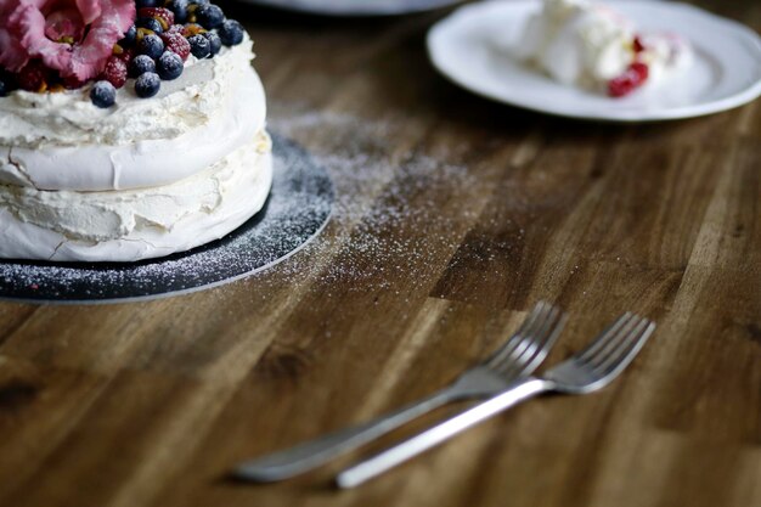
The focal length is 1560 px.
The fork handle at column 338, row 441 appears at a camera distance of 59.4 cm.
The fork at column 461, row 389 appears at a camera distance of 62.8 cm.
The fork tine at column 525, row 344 appears at a camera distance of 66.2 cm.
Pixel column 626, row 102 appears at a camera distance of 89.9 cm.
